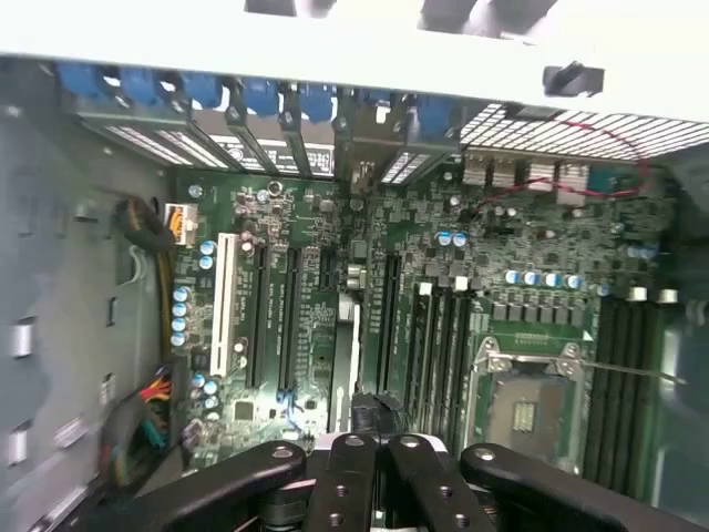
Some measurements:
Find the distance between the point at 254,239 and the camera. Measure in m. -> 0.271 meters.
What depth does the camera see the point at 645,157 at (m)? -> 0.236 meters.
In terms of distance from the camera, does the point at 420,499 exceed the point at 680,348? True or false? -> False.
